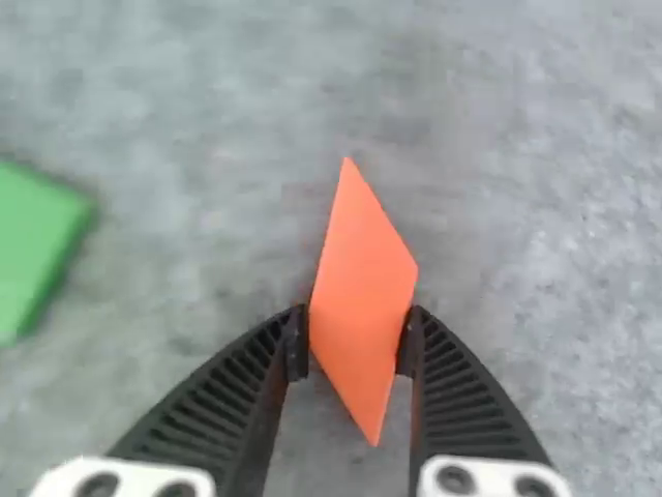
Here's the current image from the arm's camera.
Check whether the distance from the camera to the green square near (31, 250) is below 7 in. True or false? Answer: True
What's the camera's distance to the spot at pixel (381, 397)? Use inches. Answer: 5.0
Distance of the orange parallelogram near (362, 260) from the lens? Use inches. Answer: 4.9
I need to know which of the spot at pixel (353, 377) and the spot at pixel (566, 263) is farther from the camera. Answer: spot at pixel (566, 263)
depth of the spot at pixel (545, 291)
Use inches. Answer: 6.1
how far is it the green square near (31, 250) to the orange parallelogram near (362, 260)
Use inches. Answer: 3.1
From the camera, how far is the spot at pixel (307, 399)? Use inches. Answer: 5.1
